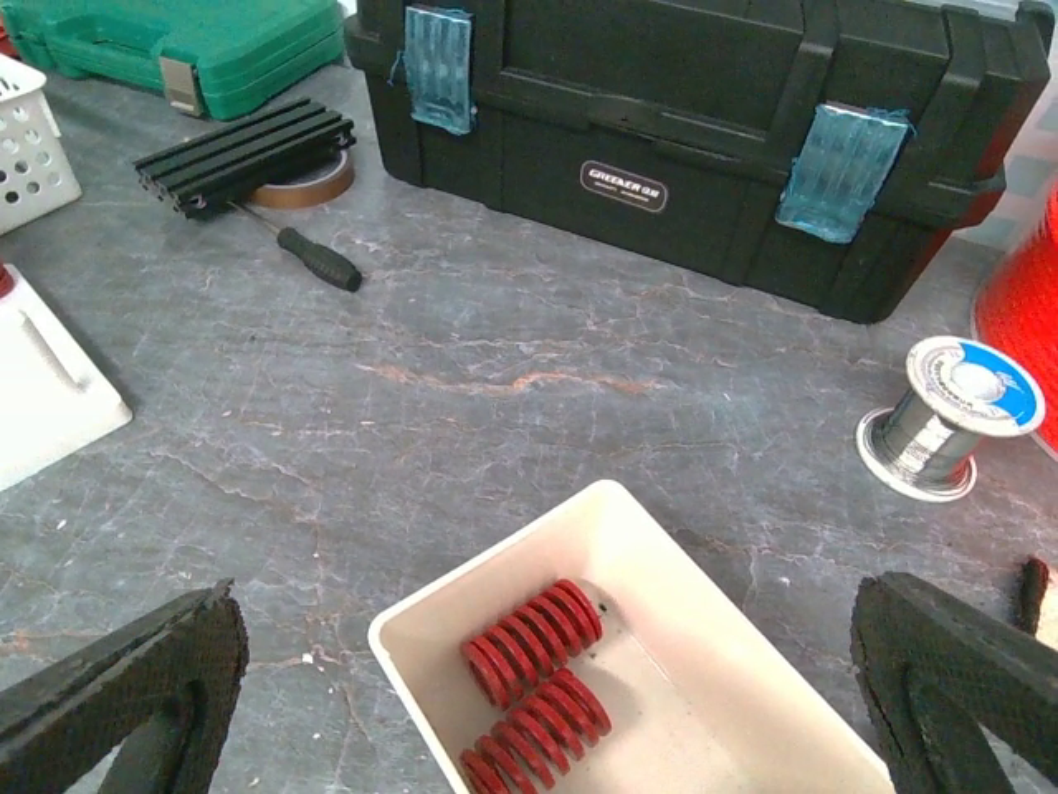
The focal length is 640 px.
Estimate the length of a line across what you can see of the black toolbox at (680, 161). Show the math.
True size ≈ 39.5 cm
Opposite edges: (384, 161), (1002, 161)
Apparent size = 1002 − 384 = 618 px
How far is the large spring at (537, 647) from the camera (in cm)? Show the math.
True size ≈ 2.7 cm
Opposite edges: (514, 612), (553, 671)
Apparent size = √((553 − 514)² + (671 − 612)²) = 71 px
Depth = focal length × true size / apparent size = 640 × 2.7 / 71 = 24.3 cm
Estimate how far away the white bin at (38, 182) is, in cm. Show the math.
True size ≈ 9.2 cm
Opposite edges: (40, 73), (40, 215)
Apparent size = 215 − 73 = 142 px
Depth = focal length × true size / apparent size = 640 × 9.2 / 142 = 41.5 cm
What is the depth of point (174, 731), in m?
0.08
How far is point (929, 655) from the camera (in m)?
0.07
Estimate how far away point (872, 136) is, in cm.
32.8
